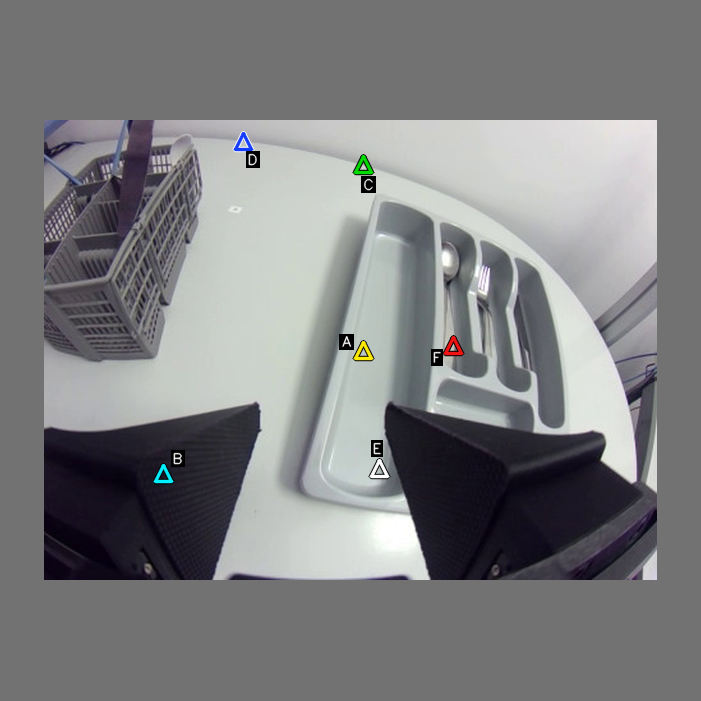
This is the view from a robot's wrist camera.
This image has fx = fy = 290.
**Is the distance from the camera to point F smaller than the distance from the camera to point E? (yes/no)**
no

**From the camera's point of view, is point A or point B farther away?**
The more distant is point A.

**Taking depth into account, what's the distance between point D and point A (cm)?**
That's roughly 56 cm.

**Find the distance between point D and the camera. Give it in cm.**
Approximately 49 cm.

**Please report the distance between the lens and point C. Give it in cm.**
It's 53 cm away.

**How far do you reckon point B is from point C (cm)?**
It comes to 64 cm.

